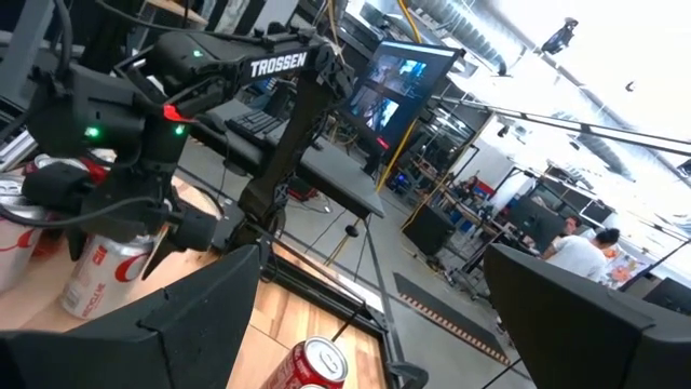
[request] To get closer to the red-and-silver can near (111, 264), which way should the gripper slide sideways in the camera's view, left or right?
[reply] left
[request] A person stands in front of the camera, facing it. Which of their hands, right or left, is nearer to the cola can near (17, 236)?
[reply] right
